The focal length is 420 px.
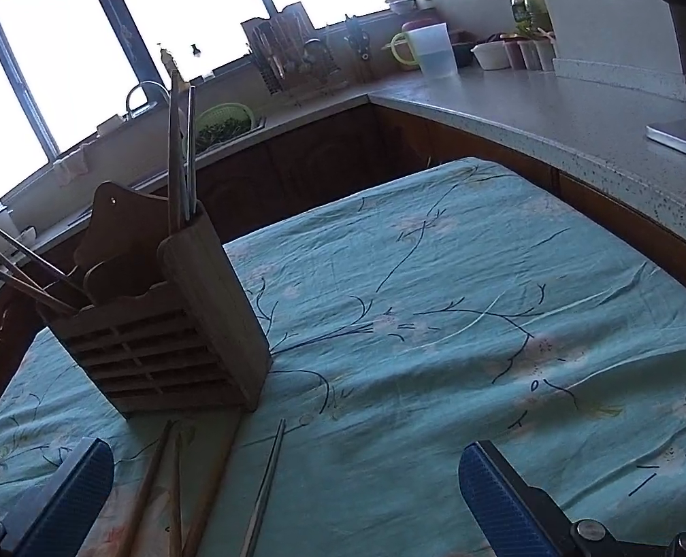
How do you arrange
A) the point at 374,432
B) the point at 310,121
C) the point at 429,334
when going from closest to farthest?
the point at 374,432
the point at 429,334
the point at 310,121

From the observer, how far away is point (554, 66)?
2.387 feet

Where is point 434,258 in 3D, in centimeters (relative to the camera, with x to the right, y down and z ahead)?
(8.6, -2.0, 38.6)

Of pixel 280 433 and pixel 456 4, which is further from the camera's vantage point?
pixel 456 4

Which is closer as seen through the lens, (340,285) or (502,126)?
(340,285)

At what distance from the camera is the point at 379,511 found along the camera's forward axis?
19.3 cm

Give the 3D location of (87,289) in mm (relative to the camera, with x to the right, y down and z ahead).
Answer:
(-171, 4, 245)

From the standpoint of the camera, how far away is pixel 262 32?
1389mm

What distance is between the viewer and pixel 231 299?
289 mm

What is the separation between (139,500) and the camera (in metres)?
0.233

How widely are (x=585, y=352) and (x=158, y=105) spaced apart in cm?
184.0

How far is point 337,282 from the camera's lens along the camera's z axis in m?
0.407

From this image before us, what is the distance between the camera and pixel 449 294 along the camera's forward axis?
333mm

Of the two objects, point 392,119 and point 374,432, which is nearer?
point 374,432

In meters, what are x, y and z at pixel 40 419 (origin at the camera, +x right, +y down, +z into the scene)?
(-0.335, 0.154, 0.359)

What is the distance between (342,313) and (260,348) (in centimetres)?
8.0

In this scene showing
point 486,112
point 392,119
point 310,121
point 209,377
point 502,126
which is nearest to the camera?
point 209,377

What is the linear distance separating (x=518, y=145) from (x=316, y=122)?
0.881 metres

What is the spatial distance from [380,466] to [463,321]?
0.129 metres

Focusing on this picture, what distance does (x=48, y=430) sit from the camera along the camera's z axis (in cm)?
33.5

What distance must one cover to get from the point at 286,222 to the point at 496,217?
0.285 m

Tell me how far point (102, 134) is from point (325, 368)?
73.42 inches

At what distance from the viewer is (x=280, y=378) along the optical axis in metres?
0.311
